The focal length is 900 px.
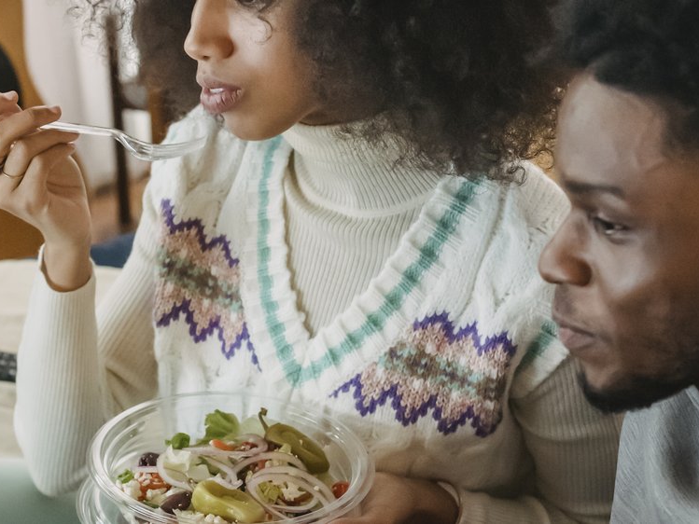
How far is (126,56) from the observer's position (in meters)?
1.14

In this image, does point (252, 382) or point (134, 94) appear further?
point (134, 94)

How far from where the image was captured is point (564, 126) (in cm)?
52

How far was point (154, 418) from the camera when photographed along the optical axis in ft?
2.93

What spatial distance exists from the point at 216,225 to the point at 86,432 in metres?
0.27

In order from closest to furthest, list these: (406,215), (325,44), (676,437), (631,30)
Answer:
(631,30), (676,437), (325,44), (406,215)

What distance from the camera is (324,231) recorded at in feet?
3.18

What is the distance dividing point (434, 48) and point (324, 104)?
0.12 meters

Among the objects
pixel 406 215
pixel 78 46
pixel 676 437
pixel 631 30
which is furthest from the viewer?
pixel 78 46

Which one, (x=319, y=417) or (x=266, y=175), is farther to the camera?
(x=266, y=175)

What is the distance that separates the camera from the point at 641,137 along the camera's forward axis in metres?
0.47

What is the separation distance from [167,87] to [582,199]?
2.39 feet

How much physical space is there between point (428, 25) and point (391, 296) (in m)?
0.27

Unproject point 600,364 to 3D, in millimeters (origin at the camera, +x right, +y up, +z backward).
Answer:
(148, -60, -530)

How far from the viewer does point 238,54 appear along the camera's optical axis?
0.79m

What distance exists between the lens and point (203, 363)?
102 centimetres

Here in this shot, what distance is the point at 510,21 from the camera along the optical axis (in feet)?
2.53

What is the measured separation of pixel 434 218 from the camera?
902 mm

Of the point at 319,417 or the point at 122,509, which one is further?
the point at 319,417

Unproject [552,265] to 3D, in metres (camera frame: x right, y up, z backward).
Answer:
(0.12, 0.00, -0.52)

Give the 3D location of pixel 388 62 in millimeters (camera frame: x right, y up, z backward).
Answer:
(35, 179, -806)

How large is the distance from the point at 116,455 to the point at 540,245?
17.4 inches

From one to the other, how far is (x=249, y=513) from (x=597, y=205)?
0.36 m
